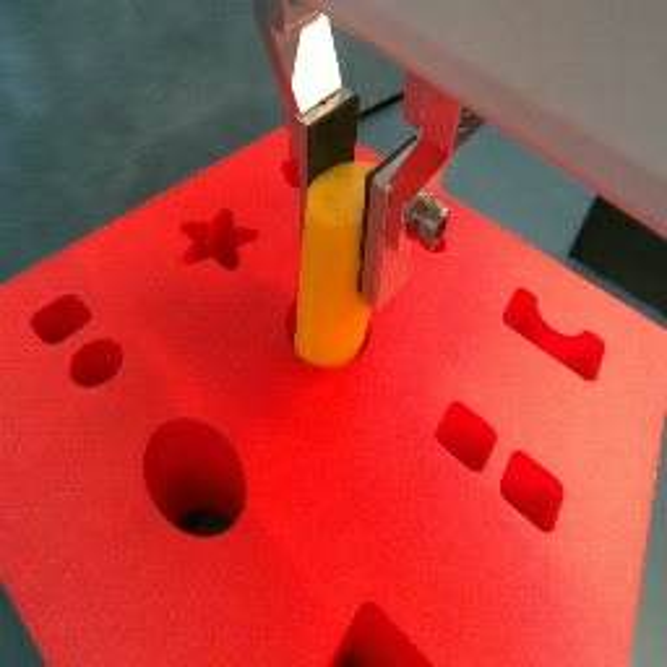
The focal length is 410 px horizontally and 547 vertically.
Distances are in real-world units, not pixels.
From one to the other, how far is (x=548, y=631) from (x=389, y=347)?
87mm

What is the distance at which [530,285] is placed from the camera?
0.199 metres

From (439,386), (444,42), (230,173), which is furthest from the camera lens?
(230,173)

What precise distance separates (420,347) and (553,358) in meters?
0.070

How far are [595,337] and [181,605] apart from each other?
18.6cm

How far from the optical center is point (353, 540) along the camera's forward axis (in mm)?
122

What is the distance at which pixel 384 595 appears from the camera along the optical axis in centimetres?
11.4

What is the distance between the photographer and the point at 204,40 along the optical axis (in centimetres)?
29.7

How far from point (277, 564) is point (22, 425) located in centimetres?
9.0

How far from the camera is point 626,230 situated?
285 mm

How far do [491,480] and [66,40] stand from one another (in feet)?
0.956

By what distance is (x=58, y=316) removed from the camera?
0.166 m

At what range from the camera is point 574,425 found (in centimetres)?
15.4

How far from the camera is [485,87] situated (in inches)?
2.81

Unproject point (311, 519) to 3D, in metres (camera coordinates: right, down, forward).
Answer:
(-0.004, 0.042, 0.124)

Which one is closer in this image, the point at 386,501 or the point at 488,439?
the point at 386,501

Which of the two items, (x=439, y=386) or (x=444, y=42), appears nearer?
(x=444, y=42)

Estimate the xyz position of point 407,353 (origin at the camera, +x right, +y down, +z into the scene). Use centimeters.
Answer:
(3.3, 0.5, 16.6)

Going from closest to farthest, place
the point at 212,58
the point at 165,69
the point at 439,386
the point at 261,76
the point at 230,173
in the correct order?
1. the point at 439,386
2. the point at 230,173
3. the point at 165,69
4. the point at 212,58
5. the point at 261,76

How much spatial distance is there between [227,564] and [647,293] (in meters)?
0.320

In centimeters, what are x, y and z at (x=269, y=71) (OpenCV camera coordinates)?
(-4.6, -16.2, 33.1)

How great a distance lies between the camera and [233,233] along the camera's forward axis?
207 mm

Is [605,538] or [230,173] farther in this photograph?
[230,173]
